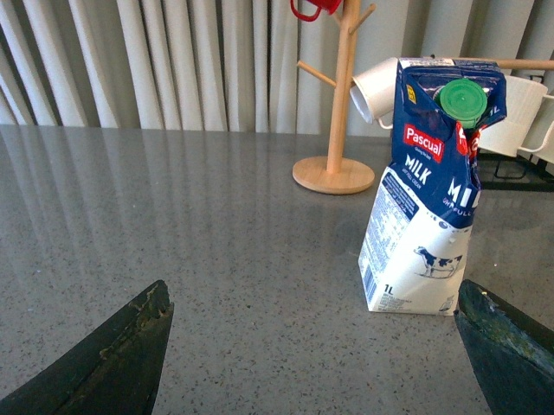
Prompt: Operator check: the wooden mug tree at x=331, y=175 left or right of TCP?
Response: right

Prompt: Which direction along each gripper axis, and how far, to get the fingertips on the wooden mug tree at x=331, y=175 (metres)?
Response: right 0.075, down 0.144 and forward 0.407

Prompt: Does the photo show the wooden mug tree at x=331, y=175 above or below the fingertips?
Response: above

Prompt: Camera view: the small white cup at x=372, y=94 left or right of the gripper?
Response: right

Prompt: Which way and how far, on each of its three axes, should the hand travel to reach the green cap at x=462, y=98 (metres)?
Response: right 0.110, up 0.023 and forward 0.149

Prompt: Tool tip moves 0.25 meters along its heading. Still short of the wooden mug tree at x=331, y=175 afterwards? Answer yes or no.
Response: yes

